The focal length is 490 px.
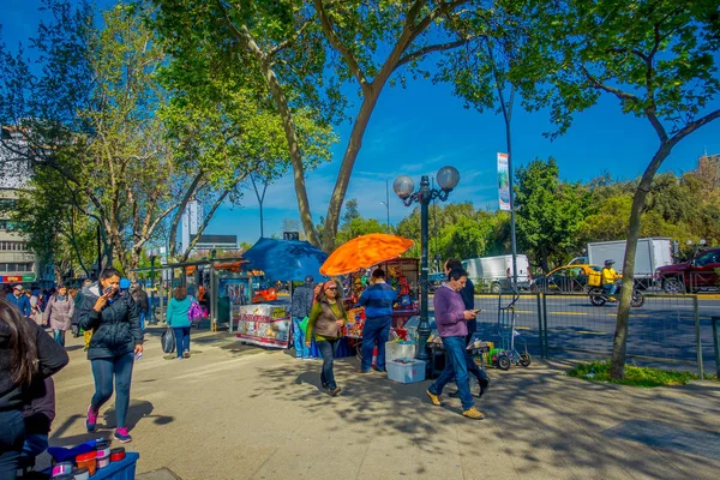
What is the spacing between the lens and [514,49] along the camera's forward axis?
1140cm

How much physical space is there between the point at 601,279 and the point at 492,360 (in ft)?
36.8

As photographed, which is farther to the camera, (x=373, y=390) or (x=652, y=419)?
(x=373, y=390)

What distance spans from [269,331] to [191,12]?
24.0 ft

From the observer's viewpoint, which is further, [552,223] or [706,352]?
[552,223]

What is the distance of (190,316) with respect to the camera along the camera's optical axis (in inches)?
419

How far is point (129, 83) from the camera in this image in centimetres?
2141

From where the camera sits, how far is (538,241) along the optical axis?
39656 mm

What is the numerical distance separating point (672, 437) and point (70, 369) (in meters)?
10.7

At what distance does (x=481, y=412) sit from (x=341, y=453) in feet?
6.79

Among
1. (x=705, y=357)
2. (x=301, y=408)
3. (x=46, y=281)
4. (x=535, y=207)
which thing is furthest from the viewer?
(x=46, y=281)

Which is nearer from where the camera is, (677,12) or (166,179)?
(677,12)

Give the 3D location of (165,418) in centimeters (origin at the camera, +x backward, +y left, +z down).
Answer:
(-616, 245, 224)

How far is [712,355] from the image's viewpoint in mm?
9062

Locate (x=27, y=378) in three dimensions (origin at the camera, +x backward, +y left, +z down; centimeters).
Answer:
(-264, 179, 74)

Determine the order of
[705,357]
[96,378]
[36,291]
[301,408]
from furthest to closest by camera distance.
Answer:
1. [36,291]
2. [705,357]
3. [301,408]
4. [96,378]

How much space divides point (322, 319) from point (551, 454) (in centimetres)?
348

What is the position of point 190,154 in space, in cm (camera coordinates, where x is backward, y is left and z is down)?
(-2328, 805, -407)

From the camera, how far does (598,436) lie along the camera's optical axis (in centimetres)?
507

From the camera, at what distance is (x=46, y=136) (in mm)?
19203

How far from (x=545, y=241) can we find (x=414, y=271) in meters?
30.8

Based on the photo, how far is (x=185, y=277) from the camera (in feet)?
64.5

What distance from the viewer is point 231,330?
16047mm
